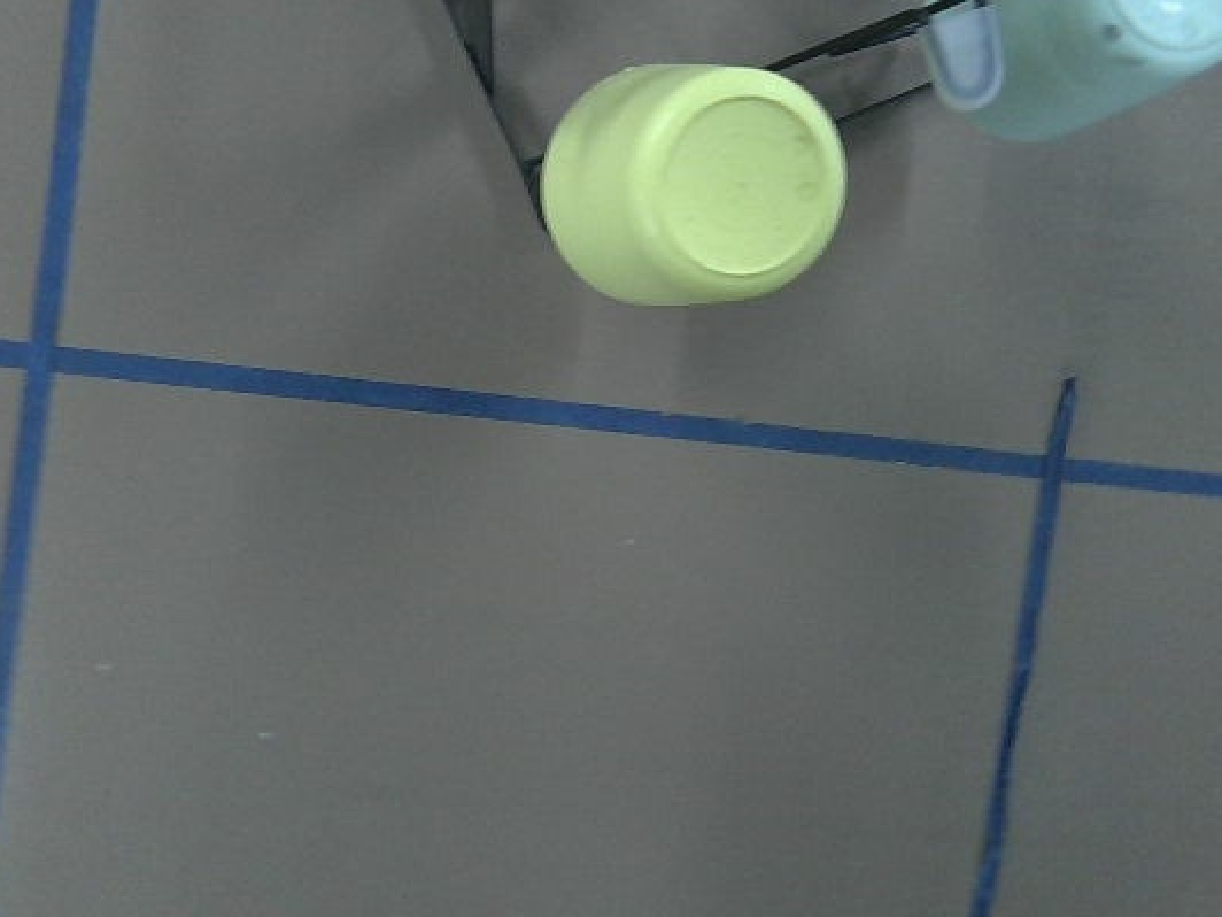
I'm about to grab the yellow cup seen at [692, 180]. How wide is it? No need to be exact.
About 6 centimetres.
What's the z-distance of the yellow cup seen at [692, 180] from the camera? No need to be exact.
About 26 centimetres.
